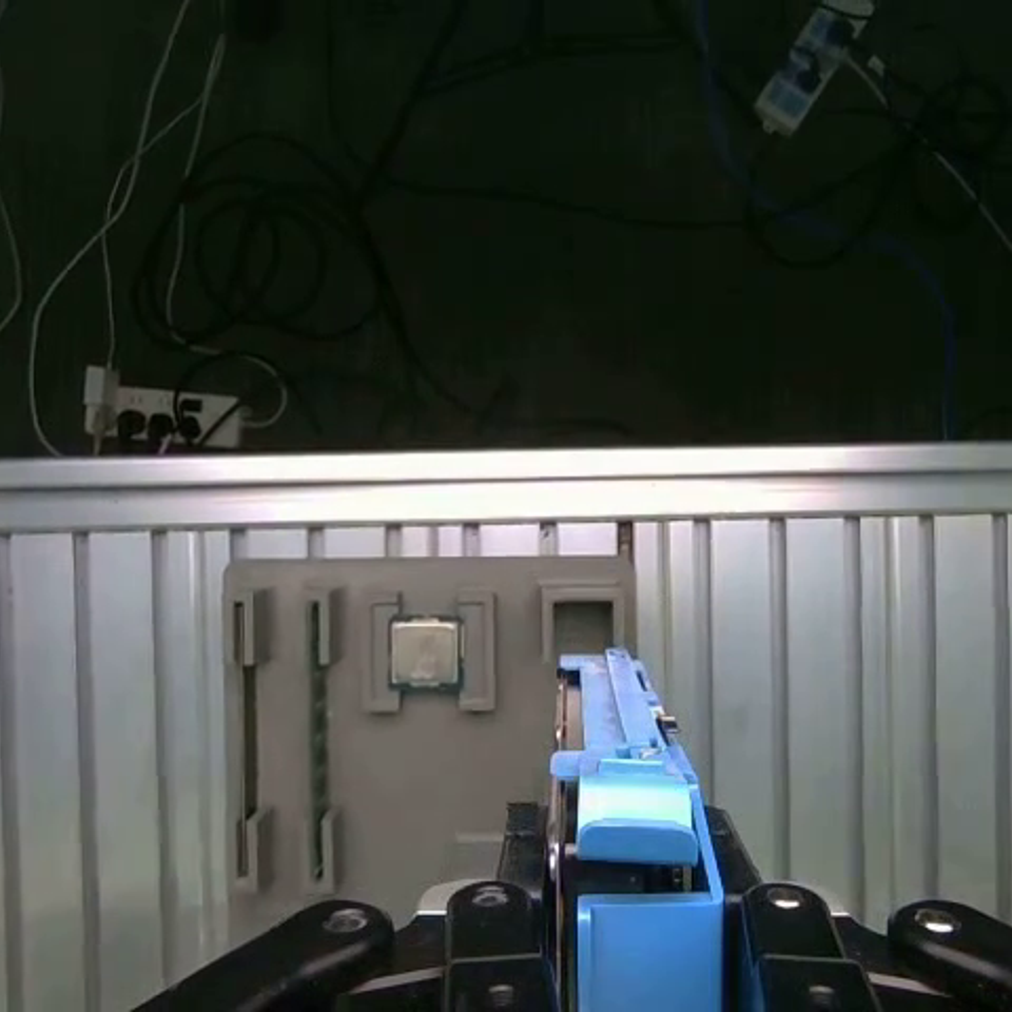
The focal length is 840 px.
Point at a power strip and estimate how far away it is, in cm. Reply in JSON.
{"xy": [795, 93], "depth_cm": 127.1}
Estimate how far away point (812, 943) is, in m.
0.102
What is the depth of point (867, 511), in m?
0.438
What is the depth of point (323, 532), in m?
0.428
